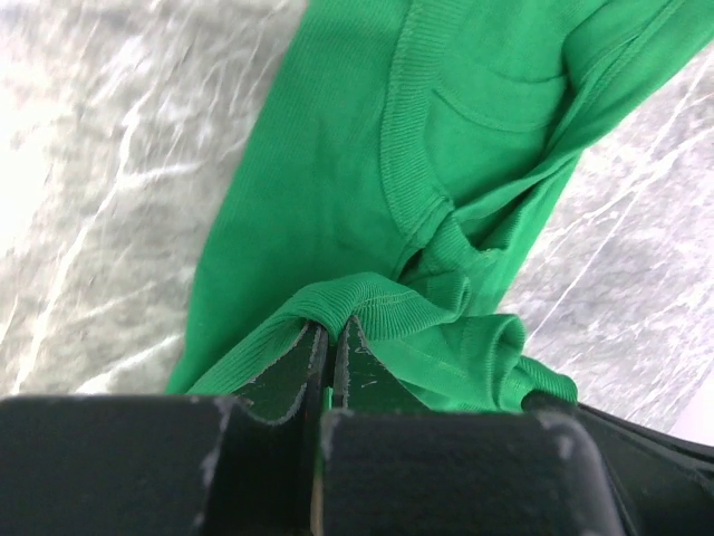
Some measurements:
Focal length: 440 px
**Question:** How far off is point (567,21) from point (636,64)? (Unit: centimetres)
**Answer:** From point (636,64) to point (567,21) it is 4.1 cm.

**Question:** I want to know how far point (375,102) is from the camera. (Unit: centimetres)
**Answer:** From where the picture was taken, point (375,102) is about 18.5 cm away.

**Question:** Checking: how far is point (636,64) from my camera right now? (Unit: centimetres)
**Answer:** The camera sees point (636,64) at a depth of 21.3 cm.

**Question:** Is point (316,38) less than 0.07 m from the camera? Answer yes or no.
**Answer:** No

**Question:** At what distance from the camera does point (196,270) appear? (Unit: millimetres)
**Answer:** Point (196,270) is at a depth of 185 mm.

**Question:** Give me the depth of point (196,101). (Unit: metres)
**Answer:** Point (196,101) lies at roughly 0.157 m from the camera.

